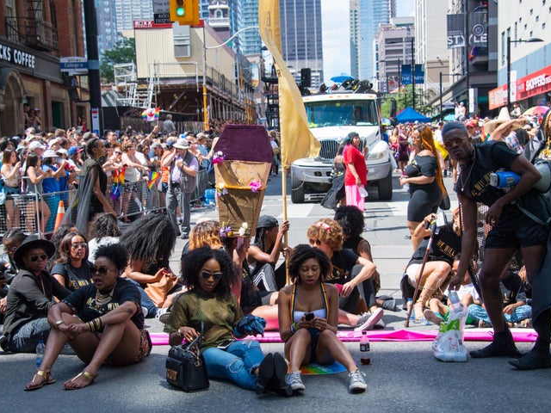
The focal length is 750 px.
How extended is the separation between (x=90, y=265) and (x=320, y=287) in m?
2.30

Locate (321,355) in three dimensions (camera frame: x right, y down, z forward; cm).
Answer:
(33, 108, 545)

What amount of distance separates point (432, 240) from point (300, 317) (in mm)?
2108

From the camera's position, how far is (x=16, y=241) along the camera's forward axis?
7.09 meters

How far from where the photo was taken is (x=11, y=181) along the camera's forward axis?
1264cm

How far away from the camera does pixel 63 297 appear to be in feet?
20.8

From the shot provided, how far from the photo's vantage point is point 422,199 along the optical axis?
943 centimetres

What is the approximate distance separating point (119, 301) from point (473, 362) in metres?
2.69

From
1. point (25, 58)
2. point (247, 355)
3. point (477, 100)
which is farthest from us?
point (477, 100)

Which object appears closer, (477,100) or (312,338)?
(312,338)

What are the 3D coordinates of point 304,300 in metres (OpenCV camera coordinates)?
(0.22, 0.71, 5.63)

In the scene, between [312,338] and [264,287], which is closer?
[312,338]

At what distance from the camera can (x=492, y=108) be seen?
55.7 meters

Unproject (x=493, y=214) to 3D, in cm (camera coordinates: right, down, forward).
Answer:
(156, 6, 539)

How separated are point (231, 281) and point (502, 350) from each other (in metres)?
2.12

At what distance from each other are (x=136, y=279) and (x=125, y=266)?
6.50ft

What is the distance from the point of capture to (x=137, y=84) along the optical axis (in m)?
45.9

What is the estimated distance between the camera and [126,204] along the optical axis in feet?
47.9

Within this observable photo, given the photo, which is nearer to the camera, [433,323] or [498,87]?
[433,323]

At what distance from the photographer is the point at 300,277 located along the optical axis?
18.6 feet

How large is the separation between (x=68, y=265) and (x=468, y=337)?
11.8ft

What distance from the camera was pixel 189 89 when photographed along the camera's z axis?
4825cm

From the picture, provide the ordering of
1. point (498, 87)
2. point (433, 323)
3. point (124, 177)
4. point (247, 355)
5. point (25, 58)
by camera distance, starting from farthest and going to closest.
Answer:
point (498, 87), point (25, 58), point (124, 177), point (433, 323), point (247, 355)
